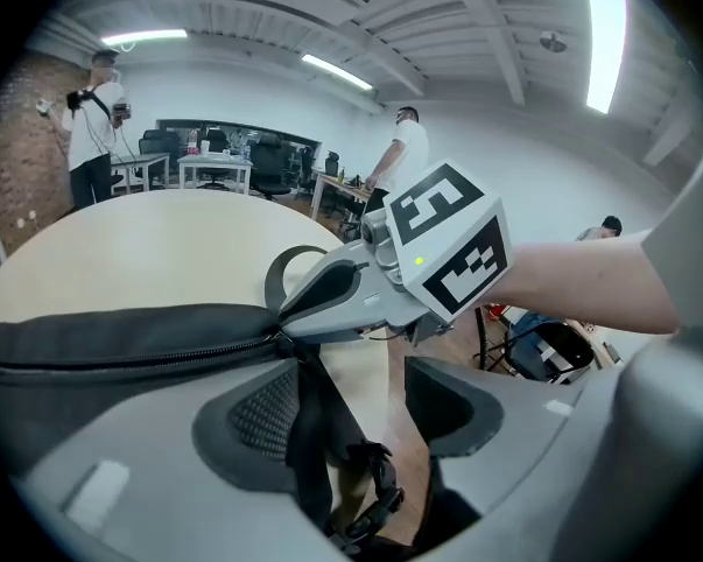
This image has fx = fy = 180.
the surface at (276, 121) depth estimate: 265cm.
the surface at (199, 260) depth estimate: 24cm.
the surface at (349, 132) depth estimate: 347cm.
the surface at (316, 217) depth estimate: 275cm.
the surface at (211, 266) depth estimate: 24cm.
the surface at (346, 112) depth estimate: 310cm.
